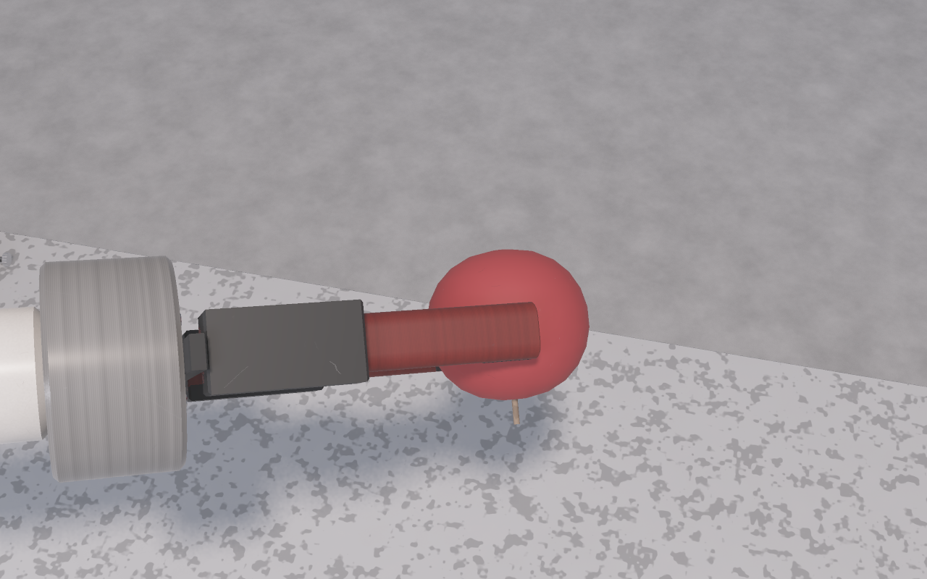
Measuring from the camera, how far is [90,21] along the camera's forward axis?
2132 mm

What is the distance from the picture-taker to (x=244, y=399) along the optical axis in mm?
799

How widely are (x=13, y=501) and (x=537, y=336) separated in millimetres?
422

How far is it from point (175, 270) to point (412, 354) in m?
0.459

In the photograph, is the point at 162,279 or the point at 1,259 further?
the point at 1,259

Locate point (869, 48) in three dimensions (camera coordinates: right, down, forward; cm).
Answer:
(67.1, -39.9, 207.0)

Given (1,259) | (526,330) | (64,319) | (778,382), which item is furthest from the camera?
(1,259)

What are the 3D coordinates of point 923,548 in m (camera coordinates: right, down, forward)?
(0.266, 0.150, 0.724)

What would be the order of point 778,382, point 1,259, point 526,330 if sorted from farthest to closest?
point 1,259 > point 778,382 > point 526,330

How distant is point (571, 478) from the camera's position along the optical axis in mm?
757

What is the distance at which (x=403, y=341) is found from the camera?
17.89 inches

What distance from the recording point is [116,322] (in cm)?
43.5

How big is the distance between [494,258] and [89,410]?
16.5 centimetres

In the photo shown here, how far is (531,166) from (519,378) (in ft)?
4.627

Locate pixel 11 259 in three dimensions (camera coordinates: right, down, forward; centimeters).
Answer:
(-31.8, -2.1, 88.0)

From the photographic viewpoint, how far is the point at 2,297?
0.858 metres

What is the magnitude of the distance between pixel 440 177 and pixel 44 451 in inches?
45.17

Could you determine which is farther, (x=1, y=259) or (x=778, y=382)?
(x=1, y=259)

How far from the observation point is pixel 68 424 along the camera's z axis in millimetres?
430

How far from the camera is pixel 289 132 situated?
1936 millimetres

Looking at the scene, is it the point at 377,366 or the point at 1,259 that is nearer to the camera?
the point at 377,366

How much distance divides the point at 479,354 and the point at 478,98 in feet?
5.124

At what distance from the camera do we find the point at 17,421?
44.2 centimetres
